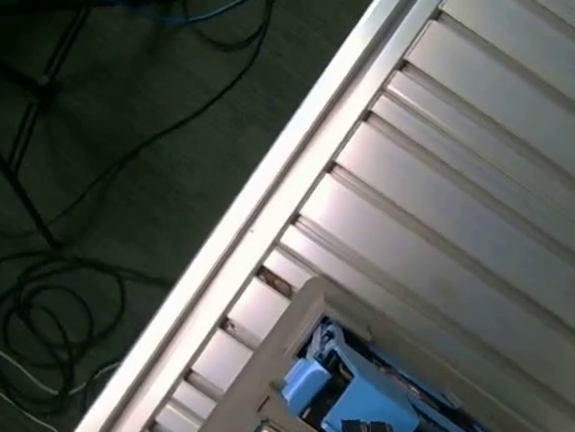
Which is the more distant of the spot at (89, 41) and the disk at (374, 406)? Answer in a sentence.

Depth comparison of the spot at (89, 41) and the disk at (374, 406): the farther is the spot at (89, 41).

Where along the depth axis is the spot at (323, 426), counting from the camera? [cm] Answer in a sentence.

Relative to the camera, the spot at (323, 426) sits at a depth of 17 cm.

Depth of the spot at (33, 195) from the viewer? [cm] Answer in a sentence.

The spot at (33, 195) appears at a camera distance of 122 cm.

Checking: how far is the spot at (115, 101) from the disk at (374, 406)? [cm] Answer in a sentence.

Between the spot at (115, 101) and the disk at (374, 406), the distance is 117 cm.

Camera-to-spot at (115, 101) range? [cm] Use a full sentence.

The camera's distance to the spot at (115, 101) comes out to 122 cm.

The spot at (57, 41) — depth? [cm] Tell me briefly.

The spot at (57, 41) sits 121 cm from the camera.

